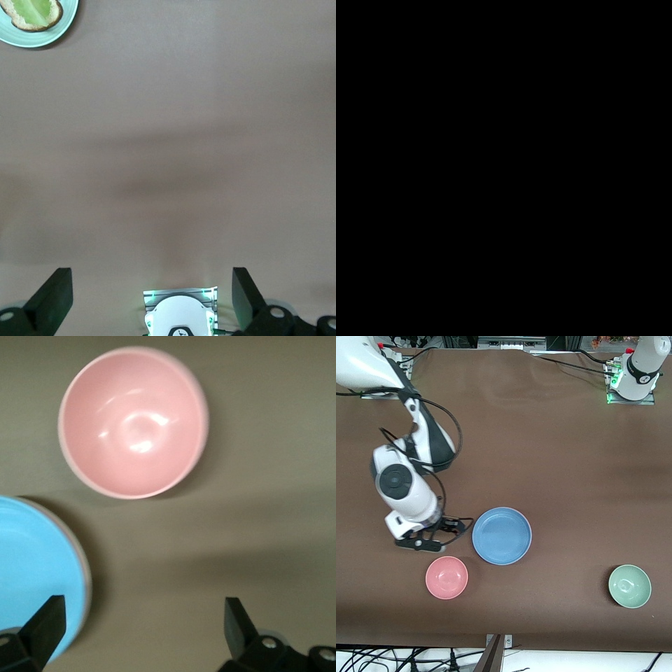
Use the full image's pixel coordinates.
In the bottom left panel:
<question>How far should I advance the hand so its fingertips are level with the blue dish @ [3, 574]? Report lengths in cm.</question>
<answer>About 14.8 cm along the axis.</answer>
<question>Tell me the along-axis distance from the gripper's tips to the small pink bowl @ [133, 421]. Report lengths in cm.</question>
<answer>Approximately 14.5 cm.</answer>
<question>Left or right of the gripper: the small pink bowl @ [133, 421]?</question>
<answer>Confirmed: left.</answer>
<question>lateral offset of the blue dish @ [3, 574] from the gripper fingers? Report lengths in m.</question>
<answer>Around 0.177 m left.</answer>
